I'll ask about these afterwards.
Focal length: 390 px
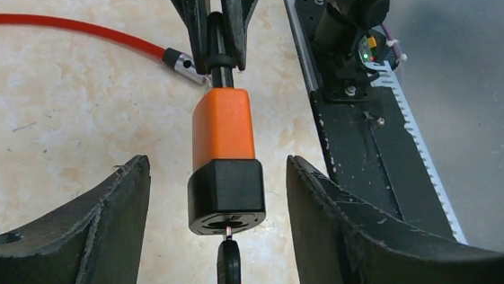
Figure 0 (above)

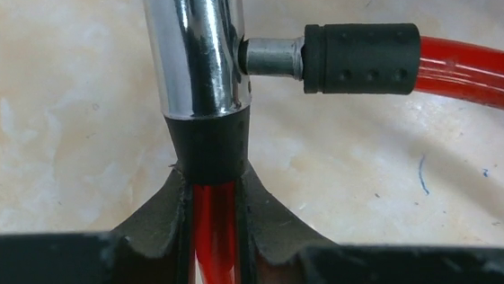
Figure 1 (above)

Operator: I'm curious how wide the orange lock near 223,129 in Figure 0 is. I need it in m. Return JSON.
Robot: {"estimate_m": 0.020}
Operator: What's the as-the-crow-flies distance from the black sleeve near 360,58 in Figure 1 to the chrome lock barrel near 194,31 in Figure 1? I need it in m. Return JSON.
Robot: {"estimate_m": 0.039}
